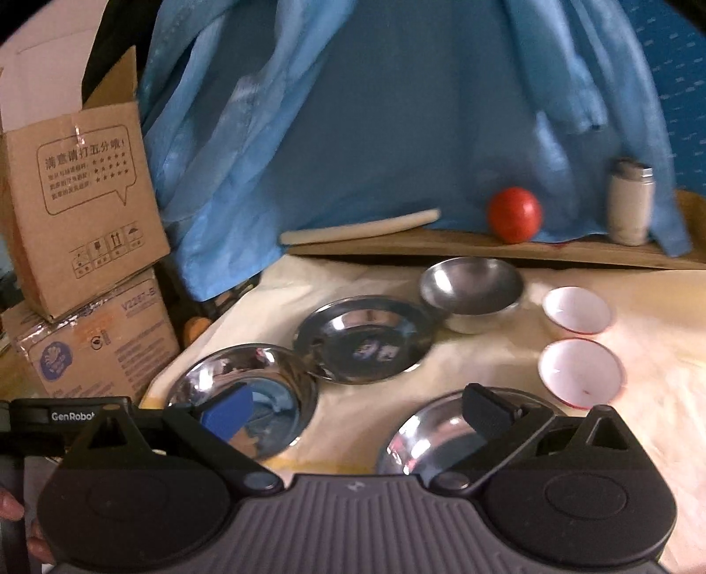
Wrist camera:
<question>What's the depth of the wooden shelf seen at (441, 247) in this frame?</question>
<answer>42 centimeters</answer>
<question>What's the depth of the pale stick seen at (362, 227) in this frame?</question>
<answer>47 centimeters</answer>
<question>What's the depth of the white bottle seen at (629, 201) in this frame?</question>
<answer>30 centimeters</answer>
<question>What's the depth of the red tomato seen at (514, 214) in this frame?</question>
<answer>36 centimeters</answer>
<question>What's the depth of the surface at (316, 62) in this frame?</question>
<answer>33 centimeters</answer>
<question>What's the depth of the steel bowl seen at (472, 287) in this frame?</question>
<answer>39 centimeters</answer>
